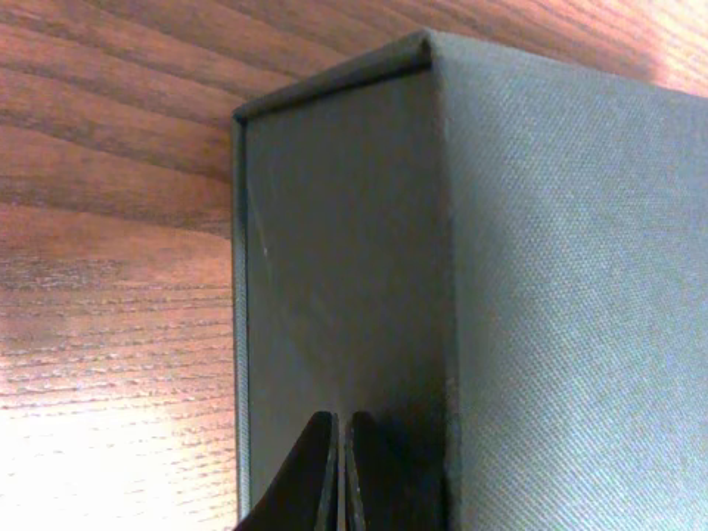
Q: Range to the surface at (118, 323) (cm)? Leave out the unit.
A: 12.3
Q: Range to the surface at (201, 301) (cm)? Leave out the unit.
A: 13.4
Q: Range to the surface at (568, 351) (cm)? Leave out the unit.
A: 8.0
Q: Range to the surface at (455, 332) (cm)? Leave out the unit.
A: 7.2
